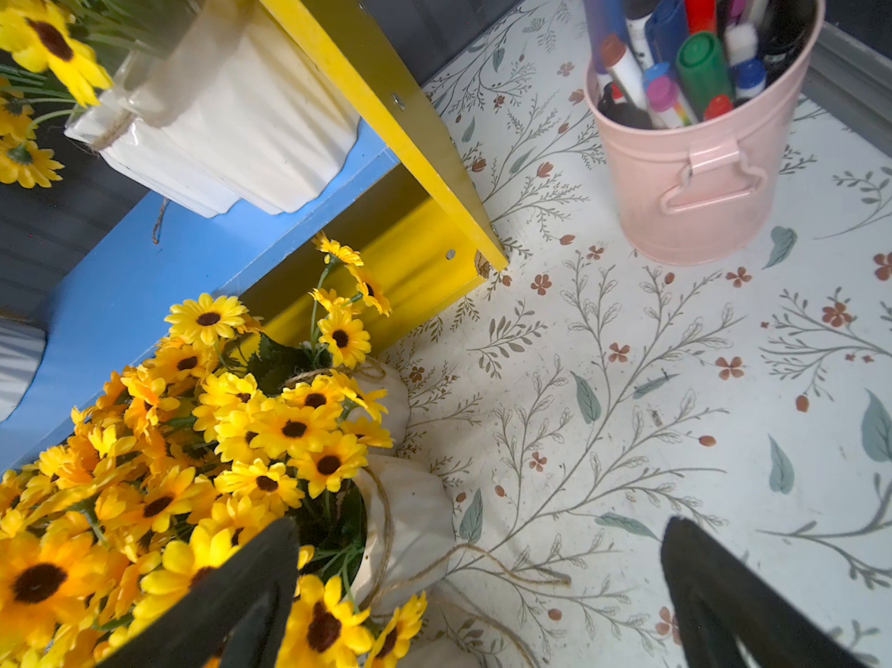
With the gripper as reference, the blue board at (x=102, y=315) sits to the left.
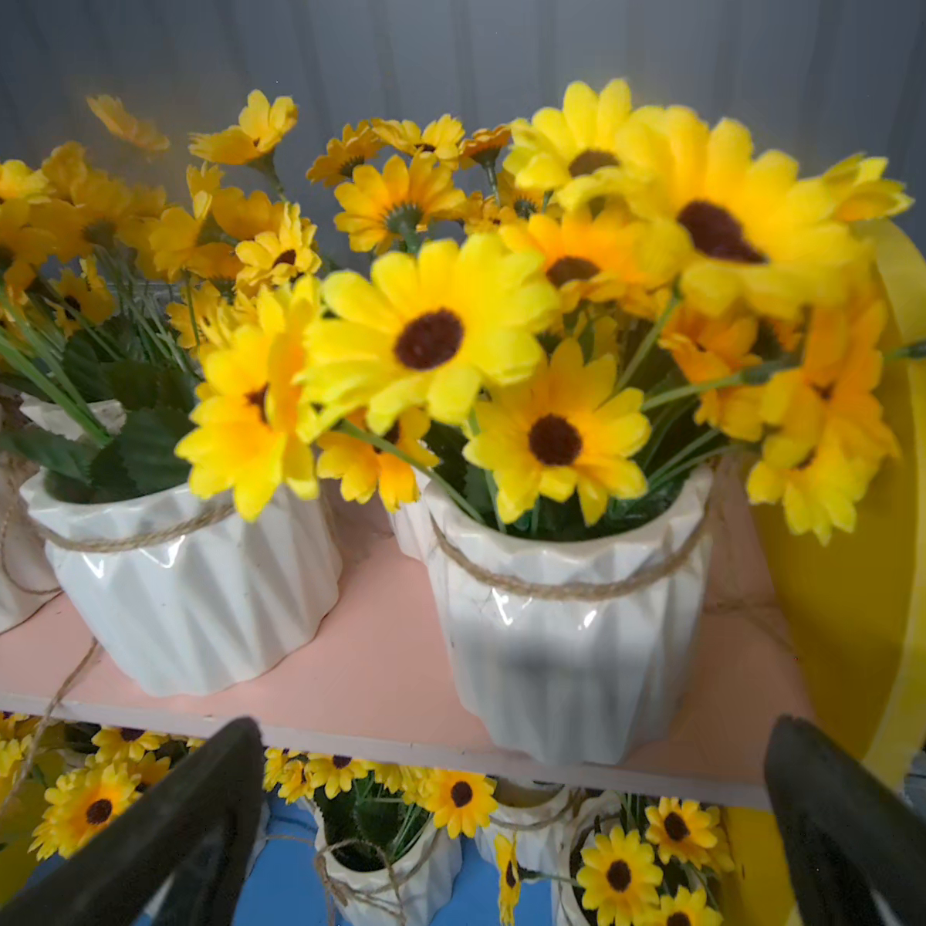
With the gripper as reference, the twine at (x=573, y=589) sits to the right.
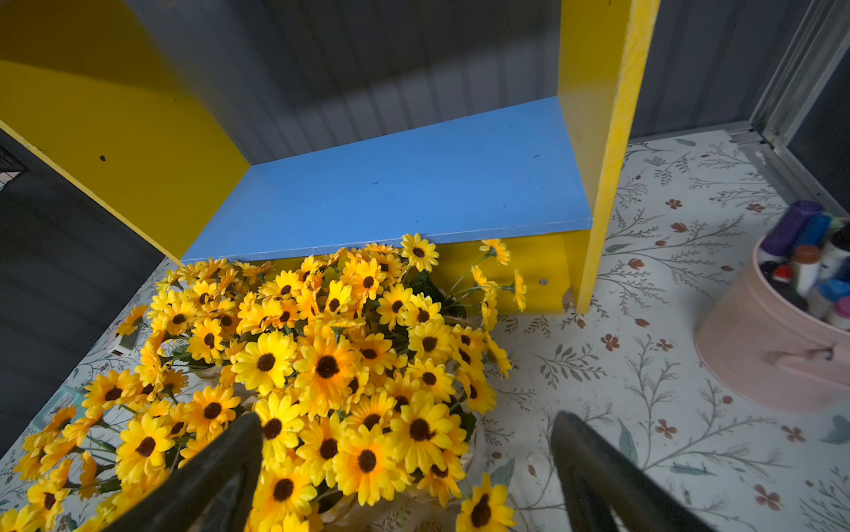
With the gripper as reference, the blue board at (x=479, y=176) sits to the right.
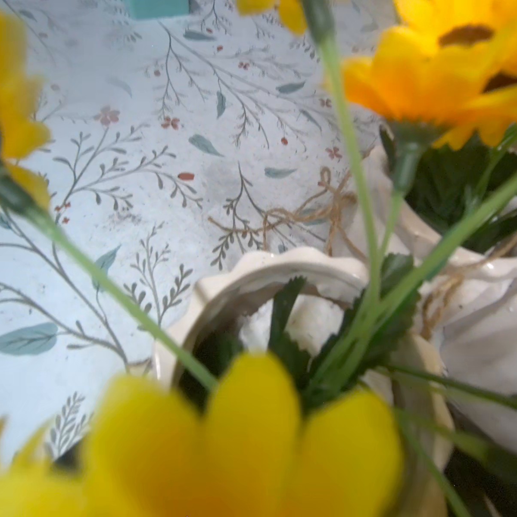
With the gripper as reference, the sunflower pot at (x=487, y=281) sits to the right.
